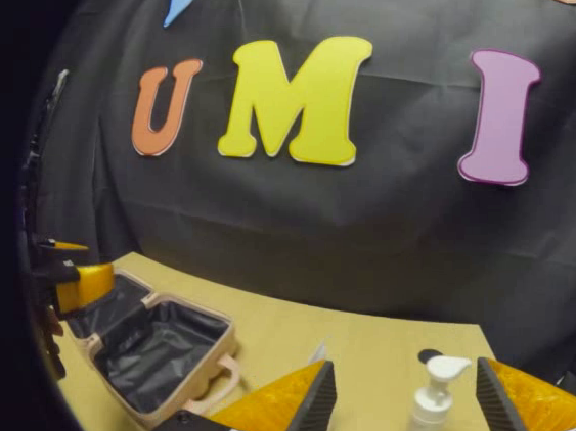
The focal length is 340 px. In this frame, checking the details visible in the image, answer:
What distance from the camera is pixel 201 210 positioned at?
88.8 centimetres

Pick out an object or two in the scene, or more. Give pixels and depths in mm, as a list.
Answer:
- suitcase (157, 353): 555 mm
- pump bottle (429, 410): 296 mm

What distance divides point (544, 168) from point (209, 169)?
0.807m

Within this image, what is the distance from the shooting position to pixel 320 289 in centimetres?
80.8

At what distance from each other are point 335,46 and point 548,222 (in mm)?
677

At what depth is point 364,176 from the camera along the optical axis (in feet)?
2.290

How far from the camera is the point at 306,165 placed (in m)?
0.755

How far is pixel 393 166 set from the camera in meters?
0.667

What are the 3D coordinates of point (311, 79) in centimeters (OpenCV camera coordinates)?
(3.2, -35.1, 71.4)

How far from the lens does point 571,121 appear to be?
0.540m

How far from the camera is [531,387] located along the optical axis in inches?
3.23

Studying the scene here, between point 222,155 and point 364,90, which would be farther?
point 222,155

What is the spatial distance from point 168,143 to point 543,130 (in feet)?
3.141

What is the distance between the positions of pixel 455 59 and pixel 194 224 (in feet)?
2.567

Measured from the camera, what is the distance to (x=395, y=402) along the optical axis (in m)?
0.453

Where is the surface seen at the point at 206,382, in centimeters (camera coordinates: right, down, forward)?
(-15.9, 29.9, 48.5)

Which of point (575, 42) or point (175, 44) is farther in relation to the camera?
point (175, 44)
